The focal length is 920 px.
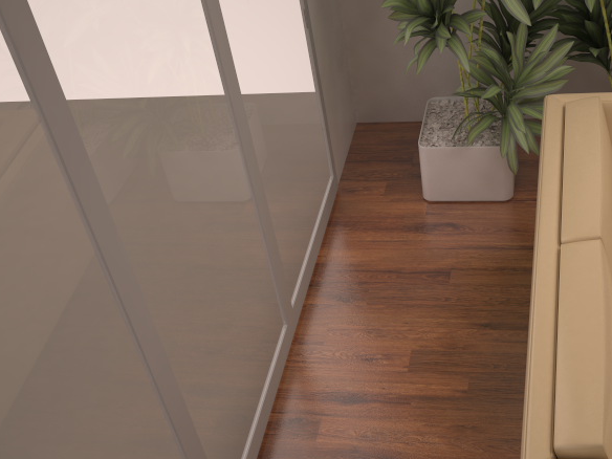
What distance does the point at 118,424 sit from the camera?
91.3 inches

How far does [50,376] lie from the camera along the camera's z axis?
6.60 ft

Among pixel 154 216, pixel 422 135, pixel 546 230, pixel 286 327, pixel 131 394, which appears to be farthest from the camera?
pixel 422 135

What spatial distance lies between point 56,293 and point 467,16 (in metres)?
2.37

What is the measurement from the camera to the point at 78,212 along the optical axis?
215cm

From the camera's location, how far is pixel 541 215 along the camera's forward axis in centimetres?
299

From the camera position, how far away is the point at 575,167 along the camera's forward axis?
10.2 feet

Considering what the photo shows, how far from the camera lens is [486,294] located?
3.89m

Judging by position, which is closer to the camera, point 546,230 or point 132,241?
point 132,241

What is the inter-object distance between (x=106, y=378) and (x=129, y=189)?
49 centimetres

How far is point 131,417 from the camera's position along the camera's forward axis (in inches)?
94.1

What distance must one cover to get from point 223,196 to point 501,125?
5.05 feet

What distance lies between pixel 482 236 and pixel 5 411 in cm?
276

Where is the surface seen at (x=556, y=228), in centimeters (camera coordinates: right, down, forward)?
(79, 0, 293)

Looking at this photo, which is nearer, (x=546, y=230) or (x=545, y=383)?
(x=545, y=383)

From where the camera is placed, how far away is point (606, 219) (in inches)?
114

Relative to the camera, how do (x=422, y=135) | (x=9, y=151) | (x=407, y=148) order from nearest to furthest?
(x=9, y=151)
(x=422, y=135)
(x=407, y=148)

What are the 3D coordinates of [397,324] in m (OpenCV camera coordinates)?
(0.38, 0.40, 3.84)

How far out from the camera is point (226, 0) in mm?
3118

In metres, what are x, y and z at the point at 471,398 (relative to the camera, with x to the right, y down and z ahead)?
(0.63, 0.64, 3.46)

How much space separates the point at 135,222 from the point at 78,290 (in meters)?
0.35

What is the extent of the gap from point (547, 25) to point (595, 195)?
1.40m

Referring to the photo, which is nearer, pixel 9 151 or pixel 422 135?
pixel 9 151
